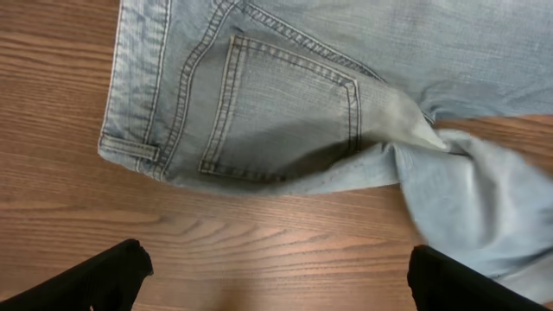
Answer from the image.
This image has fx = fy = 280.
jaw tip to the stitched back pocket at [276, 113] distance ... 19.1 centimeters
